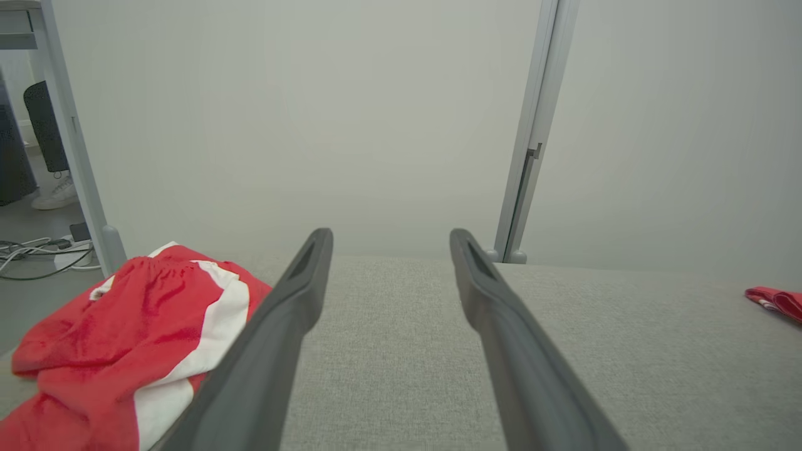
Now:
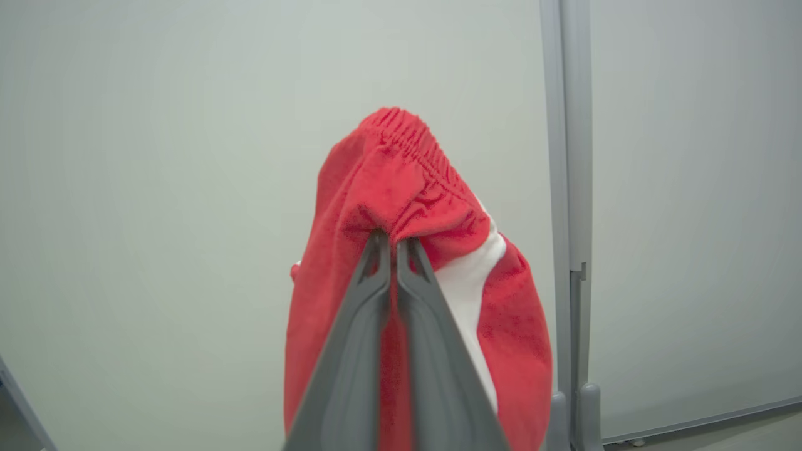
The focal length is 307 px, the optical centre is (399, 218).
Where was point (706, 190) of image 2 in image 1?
[647, 109]
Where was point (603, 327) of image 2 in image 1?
[541, 207]
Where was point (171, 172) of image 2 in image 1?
out of view
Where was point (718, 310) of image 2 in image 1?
[637, 218]
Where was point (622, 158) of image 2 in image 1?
[586, 64]
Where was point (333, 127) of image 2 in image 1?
out of view
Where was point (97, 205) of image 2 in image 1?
out of view
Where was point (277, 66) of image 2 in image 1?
out of view
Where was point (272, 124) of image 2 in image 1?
out of view
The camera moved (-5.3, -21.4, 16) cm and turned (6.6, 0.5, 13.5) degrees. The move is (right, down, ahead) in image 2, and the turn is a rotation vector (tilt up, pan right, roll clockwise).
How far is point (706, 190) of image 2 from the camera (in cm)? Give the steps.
In image 1: (647, 109)
Lens distortion: too large to triangulate
Estimated depth ≈ 46.4 cm
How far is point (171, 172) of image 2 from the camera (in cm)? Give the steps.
In image 1: out of view, so can't triangulate
Estimated depth ≈ 44.7 cm
